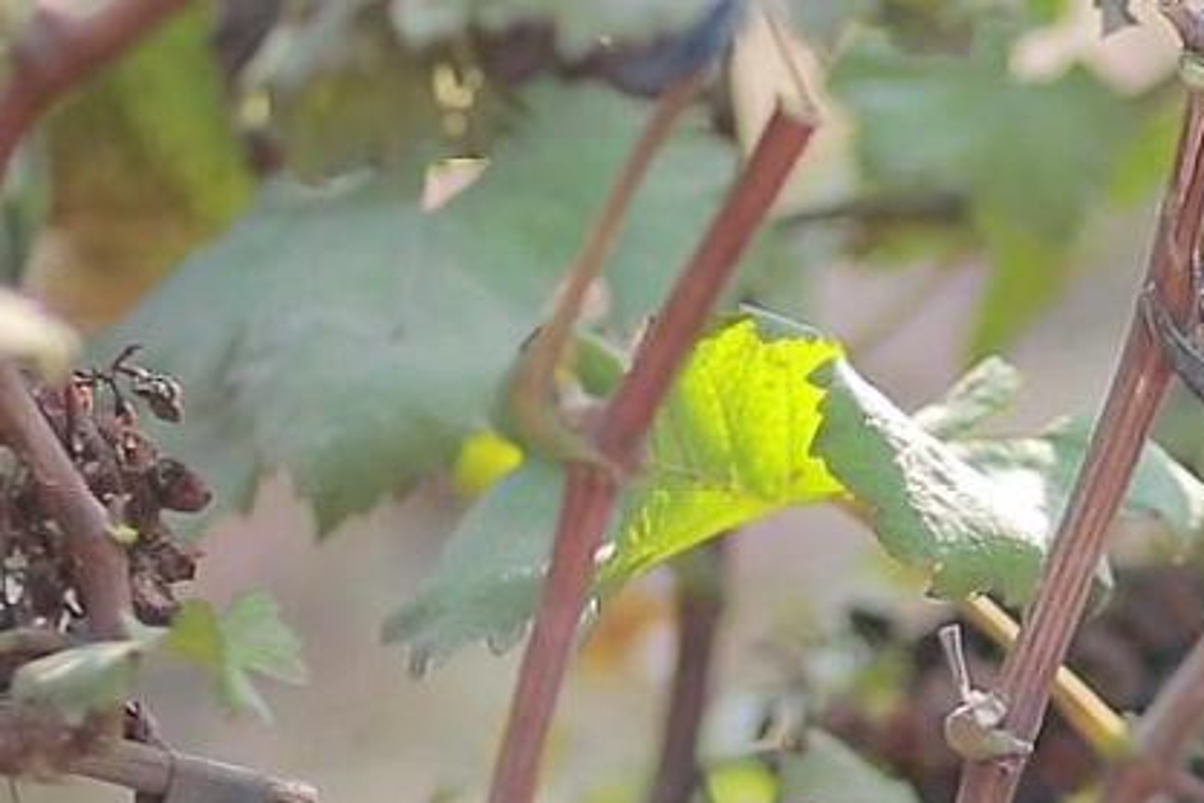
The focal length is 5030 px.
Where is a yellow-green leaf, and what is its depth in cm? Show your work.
Pixel: (729, 443)
Edges: (613, 582), (809, 330)
Size in pixels = √((809 − 613)² + (582 − 330)²) = 319 px
Actual size ≈ 9.6 cm
Depth = focal length × actual size ÷ size in pixels = 5030 × 9.6 ÷ 319 = 151.4 cm
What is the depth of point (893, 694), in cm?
196.9
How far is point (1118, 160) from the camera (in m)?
2.095
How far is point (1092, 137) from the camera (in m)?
2.073
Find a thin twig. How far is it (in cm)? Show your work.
Pixel: (619, 200)
Edges: (552, 371), (688, 79)
Size in pixels = √((688 − 552)² + (371 − 79)²) = 322 px
Actual size ≈ 9.5 cm
Depth = focal length × actual size ÷ size in pixels = 5030 × 9.5 ÷ 322 = 148.4 cm
